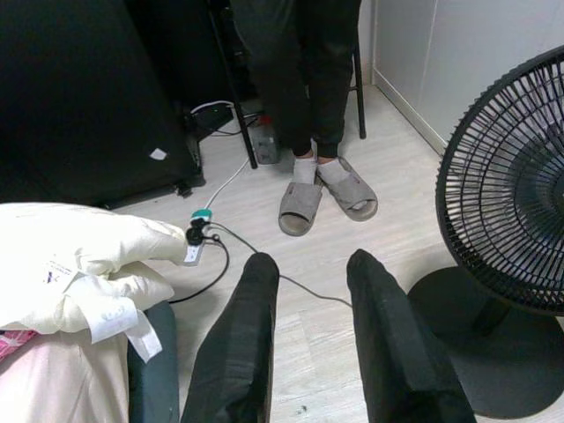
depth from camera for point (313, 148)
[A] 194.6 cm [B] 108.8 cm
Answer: [B]
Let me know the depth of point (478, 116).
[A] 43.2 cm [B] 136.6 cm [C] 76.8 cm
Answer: [A]
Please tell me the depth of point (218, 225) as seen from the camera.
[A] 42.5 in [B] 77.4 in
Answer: [A]
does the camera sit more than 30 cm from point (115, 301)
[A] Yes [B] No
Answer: [A]
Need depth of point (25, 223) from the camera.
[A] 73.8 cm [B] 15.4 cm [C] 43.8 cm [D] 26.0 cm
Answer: [C]
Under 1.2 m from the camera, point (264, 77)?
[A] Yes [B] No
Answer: [A]
